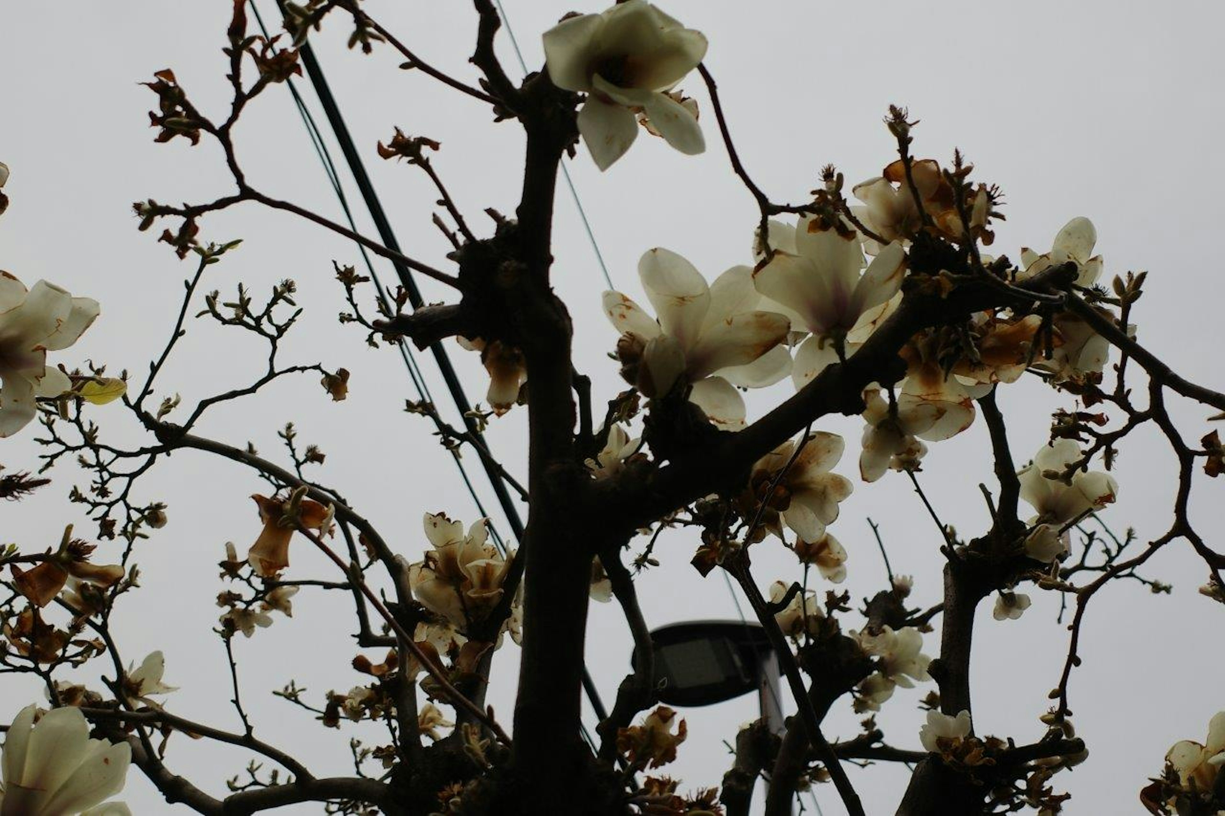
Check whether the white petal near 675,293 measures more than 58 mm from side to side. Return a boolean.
False
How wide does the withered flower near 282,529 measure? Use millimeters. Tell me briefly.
Something like 44 mm.
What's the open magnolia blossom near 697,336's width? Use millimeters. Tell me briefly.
Somewhere near 137 mm.
